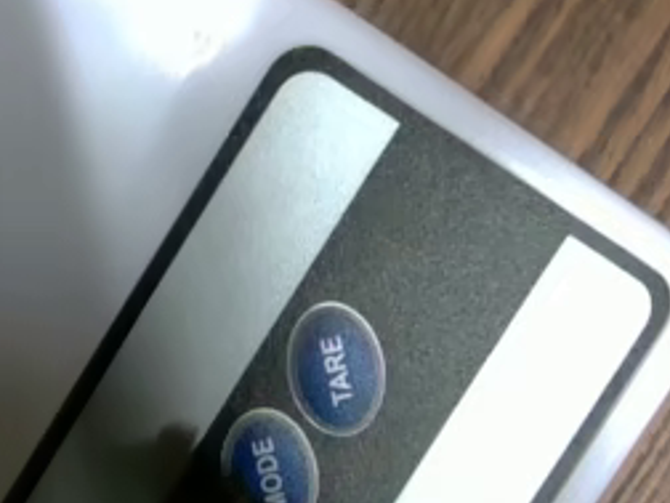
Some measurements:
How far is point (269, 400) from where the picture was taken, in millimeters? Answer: 98
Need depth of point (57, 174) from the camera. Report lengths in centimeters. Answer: 9.0
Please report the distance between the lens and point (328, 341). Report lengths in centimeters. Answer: 9.9
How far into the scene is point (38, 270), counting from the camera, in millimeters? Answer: 91
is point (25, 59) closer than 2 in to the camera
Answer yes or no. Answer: No
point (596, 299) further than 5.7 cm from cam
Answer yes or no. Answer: Yes
